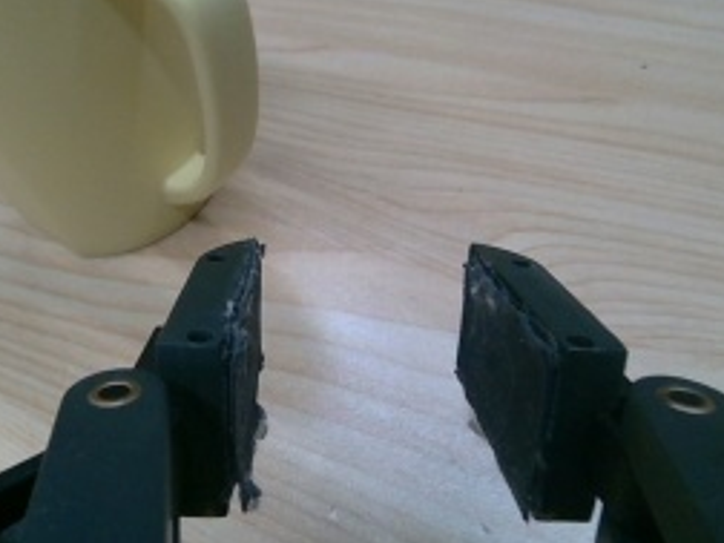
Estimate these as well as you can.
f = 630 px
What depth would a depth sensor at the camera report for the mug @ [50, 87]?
141 mm
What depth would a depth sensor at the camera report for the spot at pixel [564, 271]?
179 mm
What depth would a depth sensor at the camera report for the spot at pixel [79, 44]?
136 mm
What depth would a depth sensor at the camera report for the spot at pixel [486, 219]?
193 mm
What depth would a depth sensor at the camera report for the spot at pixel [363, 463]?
149 mm
